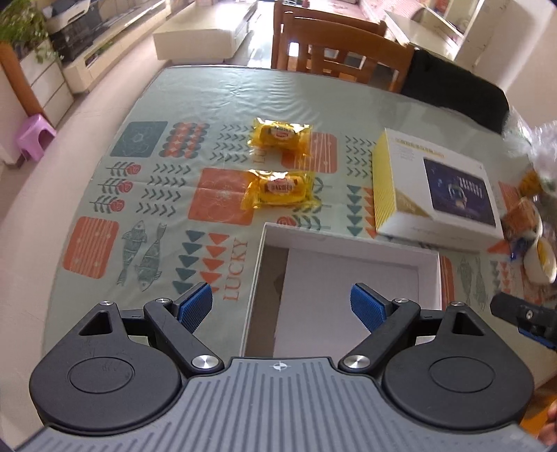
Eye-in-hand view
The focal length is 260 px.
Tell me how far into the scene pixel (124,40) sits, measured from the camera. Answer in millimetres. It's 1764 millimetres away.
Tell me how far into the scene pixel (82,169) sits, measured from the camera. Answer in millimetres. It's 1258 millimetres away.
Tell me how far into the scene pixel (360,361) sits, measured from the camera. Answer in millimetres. It's 61 millimetres away.
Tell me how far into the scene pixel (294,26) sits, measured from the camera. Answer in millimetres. It's 597 millimetres away.
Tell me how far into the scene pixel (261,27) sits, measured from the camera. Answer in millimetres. It's 2227 millimetres away.
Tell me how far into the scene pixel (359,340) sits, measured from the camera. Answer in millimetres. It's 311 millimetres away.
